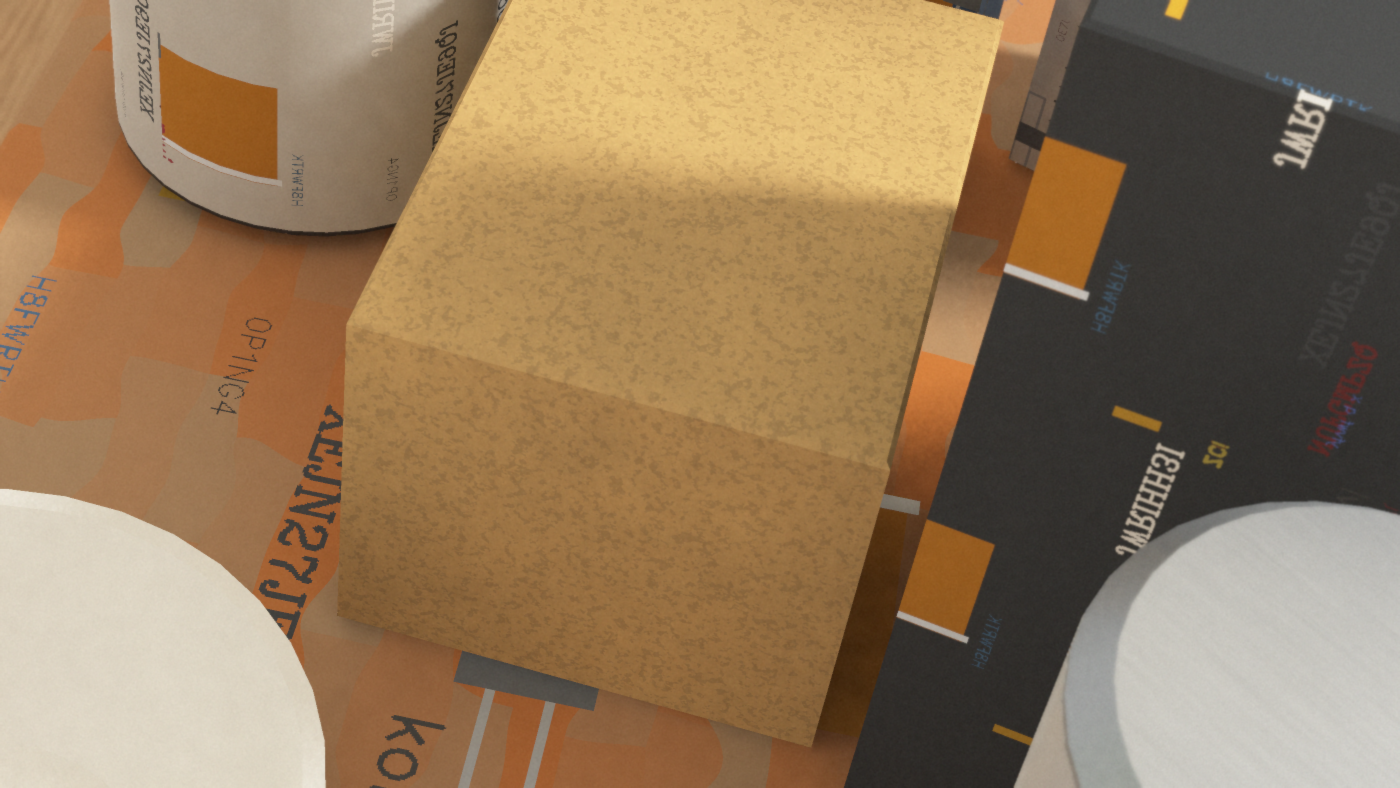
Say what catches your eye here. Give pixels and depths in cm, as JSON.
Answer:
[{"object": "box", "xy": [658, 342], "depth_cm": 33.6}]

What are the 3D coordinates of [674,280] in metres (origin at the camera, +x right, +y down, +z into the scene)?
(-0.004, -0.016, 0.344)

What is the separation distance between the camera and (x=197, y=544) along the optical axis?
0.386m

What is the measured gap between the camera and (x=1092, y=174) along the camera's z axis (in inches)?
10.70

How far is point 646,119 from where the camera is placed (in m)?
0.368

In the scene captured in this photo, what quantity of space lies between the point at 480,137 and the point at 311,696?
0.088 m

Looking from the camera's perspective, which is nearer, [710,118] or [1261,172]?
[1261,172]

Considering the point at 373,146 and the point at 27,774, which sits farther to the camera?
the point at 373,146

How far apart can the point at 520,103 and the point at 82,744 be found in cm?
11.6

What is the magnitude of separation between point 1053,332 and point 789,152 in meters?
0.087

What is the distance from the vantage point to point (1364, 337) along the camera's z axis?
0.896 feet

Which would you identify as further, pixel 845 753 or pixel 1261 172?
pixel 845 753

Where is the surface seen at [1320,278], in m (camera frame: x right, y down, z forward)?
(0.070, -0.013, 0.270)

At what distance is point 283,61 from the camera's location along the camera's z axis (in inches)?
15.84

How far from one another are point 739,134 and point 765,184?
12 mm

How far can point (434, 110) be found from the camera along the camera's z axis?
1.381 feet

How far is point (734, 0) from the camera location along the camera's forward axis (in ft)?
1.281

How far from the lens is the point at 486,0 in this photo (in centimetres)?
41.4
